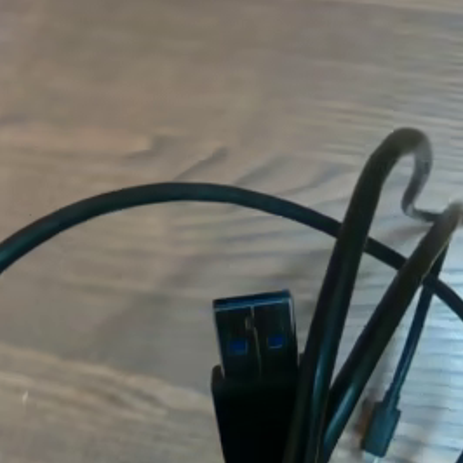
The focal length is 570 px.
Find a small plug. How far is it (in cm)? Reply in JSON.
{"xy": [383, 418], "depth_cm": 26.1}
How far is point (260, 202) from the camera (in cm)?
28.1
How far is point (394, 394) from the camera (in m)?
0.26
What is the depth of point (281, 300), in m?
0.10
